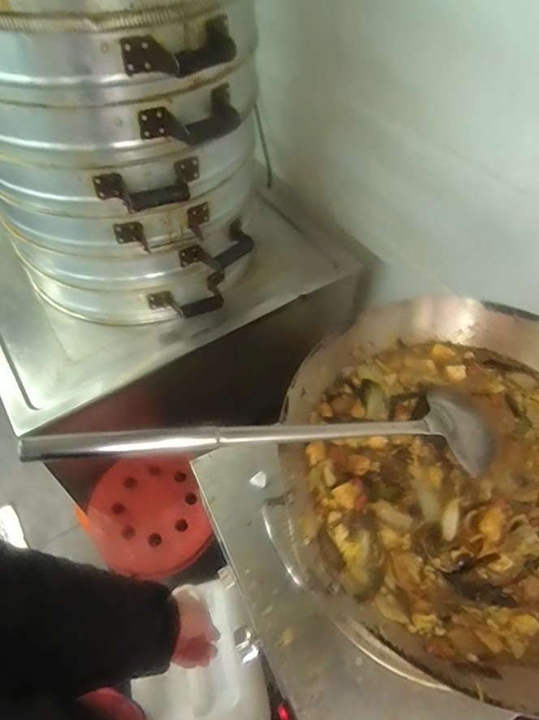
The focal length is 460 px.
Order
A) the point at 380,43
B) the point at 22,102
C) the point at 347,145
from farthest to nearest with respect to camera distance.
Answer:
the point at 347,145
the point at 380,43
the point at 22,102

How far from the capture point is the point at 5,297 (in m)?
1.205

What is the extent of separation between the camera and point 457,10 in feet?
2.979

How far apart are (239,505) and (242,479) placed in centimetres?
4.1

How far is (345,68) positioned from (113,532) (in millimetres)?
1252

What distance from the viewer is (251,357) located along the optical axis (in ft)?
4.543

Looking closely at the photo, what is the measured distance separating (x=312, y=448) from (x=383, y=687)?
303 mm

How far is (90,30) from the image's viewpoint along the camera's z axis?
64.7cm

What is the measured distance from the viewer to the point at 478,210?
1.068 m

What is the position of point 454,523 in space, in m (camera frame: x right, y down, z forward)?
(0.211, 0.186, 0.523)

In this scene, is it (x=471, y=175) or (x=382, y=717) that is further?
(x=471, y=175)

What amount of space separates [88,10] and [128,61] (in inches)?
3.01

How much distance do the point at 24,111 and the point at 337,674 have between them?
96.9 cm

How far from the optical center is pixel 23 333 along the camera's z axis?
1170 millimetres

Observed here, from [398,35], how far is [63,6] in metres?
0.703

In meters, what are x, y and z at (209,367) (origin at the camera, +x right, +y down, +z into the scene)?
(-0.180, 0.023, 1.381)

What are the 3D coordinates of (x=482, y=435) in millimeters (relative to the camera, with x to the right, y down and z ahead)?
(281, 99, 606)

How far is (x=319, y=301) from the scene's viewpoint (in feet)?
4.369

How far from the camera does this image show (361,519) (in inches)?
21.02

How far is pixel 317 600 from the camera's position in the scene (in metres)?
0.626

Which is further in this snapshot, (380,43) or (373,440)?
(380,43)

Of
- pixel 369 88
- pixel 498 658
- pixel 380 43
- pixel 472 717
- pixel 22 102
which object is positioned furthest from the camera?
pixel 369 88

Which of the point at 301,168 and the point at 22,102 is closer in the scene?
the point at 22,102
